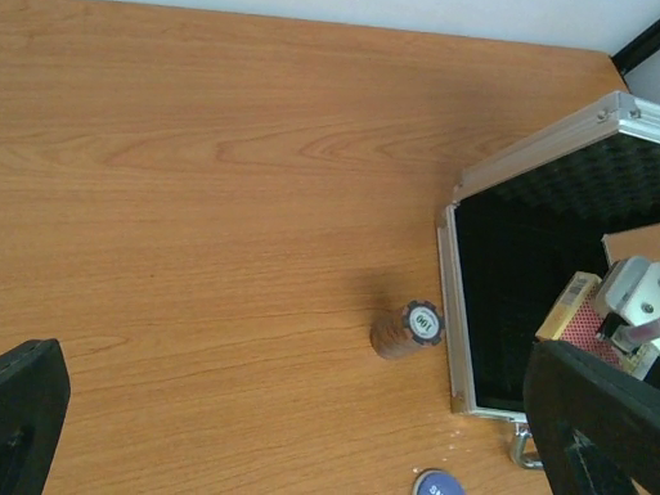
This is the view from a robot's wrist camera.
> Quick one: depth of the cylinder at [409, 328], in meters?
approx. 0.409 m
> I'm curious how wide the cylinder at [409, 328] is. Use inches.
approx. 1.4 in
